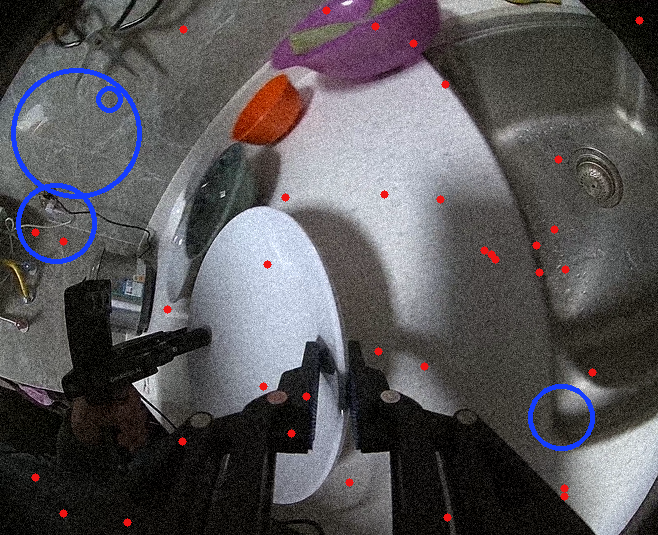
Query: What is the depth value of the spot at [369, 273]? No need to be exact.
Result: ~167 millimetres
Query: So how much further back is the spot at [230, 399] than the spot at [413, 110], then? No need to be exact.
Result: ~41 millimetres
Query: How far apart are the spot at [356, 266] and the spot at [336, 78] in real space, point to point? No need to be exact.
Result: ~261 millimetres
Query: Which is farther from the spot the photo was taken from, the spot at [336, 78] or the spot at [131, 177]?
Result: the spot at [131, 177]
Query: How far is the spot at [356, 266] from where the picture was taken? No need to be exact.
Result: ~175 millimetres
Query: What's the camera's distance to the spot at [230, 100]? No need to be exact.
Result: ~338 millimetres
